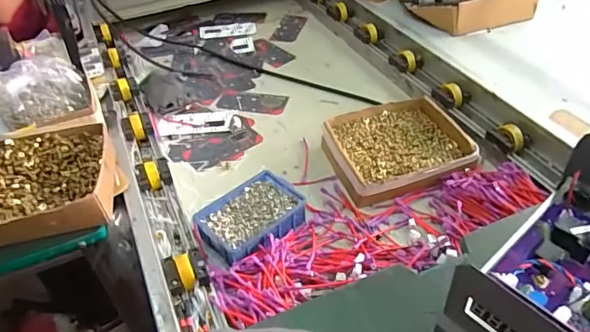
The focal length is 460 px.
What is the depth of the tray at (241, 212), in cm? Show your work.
Edge pixels: (206, 244), (295, 189)
True span ≈ 15.8 cm
Span in the image = √((295 - 206)² + (244 - 189)²) = 105 px
Distance = focal length · true span / span in the image = 460 · 15.8 / 105 = 69.2 cm
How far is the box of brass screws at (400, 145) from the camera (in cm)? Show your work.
Edge pixels: (332, 168), (460, 126)
True span ≈ 23.4 cm
Span in the image = √((460 - 332)² + (168 - 126)²) = 135 px
Distance = focal length · true span / span in the image = 460 · 23.4 / 135 = 79.7 cm
